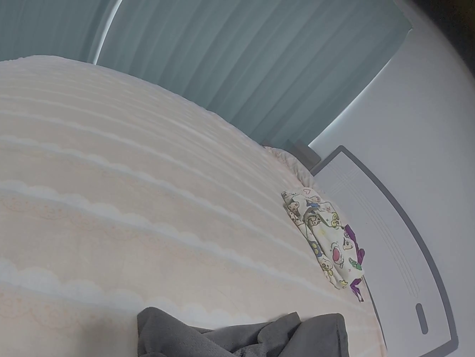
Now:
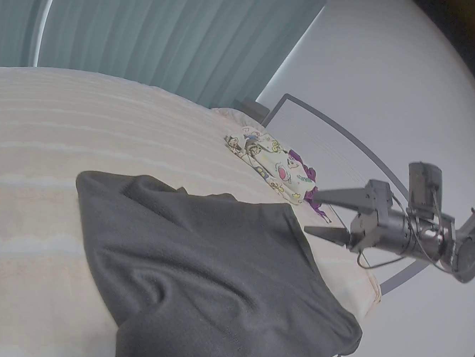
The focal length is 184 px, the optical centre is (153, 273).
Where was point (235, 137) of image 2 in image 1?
[296, 201]
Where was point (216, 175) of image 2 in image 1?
[280, 266]
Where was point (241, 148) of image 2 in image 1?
[300, 215]
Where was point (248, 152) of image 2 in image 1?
[306, 220]
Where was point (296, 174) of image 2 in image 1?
[348, 257]
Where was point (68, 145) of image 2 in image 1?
[121, 211]
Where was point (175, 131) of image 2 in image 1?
[240, 187]
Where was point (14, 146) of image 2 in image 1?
[45, 200]
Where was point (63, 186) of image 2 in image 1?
[111, 310]
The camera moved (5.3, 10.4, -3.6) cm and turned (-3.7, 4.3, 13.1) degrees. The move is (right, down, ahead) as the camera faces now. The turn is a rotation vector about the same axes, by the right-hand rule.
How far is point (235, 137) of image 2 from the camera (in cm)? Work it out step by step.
In image 1: (296, 201)
Lens distortion: too large to triangulate
Estimated depth ≈ 43.2 cm
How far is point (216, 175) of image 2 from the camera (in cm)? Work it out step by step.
In image 1: (280, 266)
Lens distortion: too large to triangulate
Estimated depth ≈ 29.0 cm
